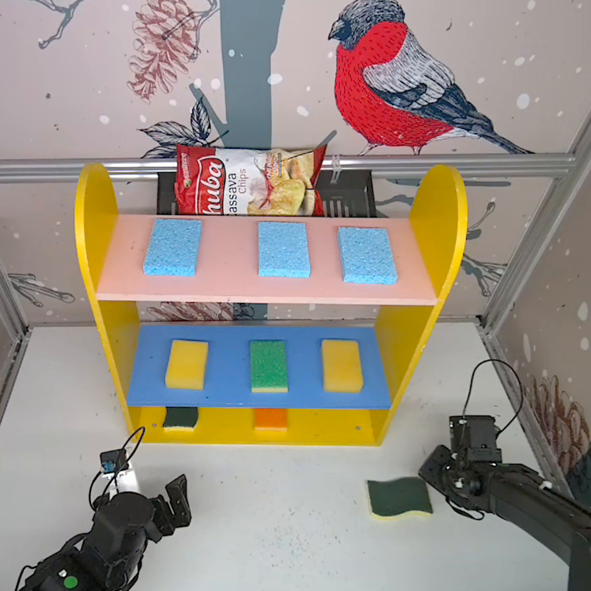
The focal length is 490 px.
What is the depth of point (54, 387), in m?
1.106
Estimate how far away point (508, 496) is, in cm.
61.4
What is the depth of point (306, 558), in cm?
86.5
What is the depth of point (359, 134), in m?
0.935
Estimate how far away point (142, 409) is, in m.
1.058
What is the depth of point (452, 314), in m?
1.275
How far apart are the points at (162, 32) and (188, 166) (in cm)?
20.7
